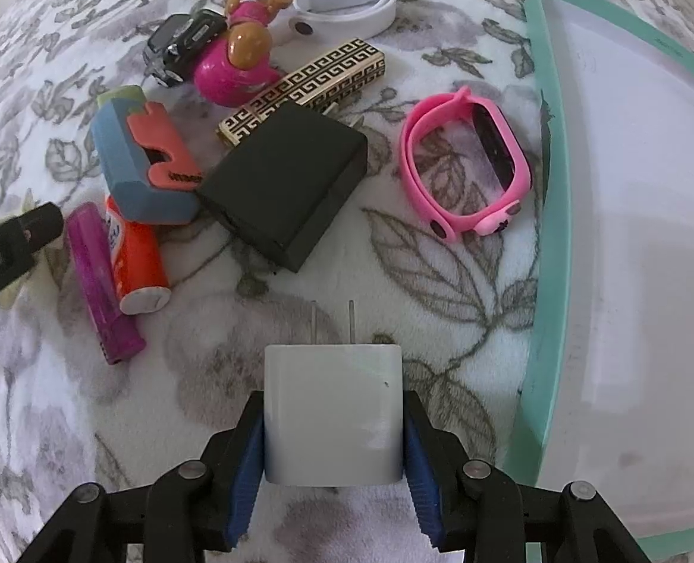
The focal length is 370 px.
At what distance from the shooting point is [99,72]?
0.587 ft

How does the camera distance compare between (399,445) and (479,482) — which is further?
(399,445)

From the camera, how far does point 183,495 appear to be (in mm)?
61

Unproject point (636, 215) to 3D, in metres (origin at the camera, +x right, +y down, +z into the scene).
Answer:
(0.137, -0.034, 0.131)

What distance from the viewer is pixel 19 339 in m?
0.137

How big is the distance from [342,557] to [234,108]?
200 mm

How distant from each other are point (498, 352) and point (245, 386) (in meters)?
0.094

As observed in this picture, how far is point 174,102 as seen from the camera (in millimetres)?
162

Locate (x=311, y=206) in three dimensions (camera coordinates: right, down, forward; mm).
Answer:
(-11, -24, 113)

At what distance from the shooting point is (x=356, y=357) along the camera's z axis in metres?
0.103

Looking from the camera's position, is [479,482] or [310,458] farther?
[310,458]

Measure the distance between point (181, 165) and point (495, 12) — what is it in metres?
0.204

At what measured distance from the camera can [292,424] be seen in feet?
0.317

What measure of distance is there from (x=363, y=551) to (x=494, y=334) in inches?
3.76

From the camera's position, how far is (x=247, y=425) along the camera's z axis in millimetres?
91

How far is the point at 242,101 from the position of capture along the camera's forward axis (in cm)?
14.4

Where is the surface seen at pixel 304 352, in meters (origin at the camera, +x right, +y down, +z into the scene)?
(-0.012, 0.020, 0.103)

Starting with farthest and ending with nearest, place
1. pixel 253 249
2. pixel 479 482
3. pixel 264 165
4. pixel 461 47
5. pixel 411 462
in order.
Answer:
pixel 461 47, pixel 253 249, pixel 264 165, pixel 411 462, pixel 479 482

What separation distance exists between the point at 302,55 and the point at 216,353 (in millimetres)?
151

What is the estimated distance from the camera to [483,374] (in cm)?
12.3

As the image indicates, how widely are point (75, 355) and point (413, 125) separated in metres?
0.180

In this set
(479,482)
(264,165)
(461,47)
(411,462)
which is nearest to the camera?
(479,482)

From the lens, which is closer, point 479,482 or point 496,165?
point 479,482
